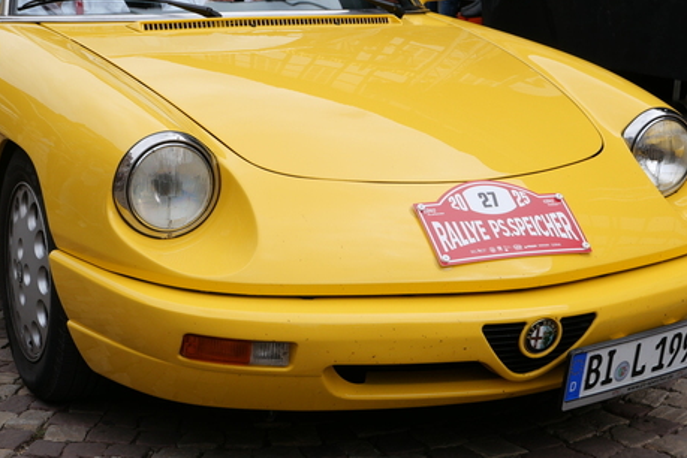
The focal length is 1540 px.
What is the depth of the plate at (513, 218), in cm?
323.0
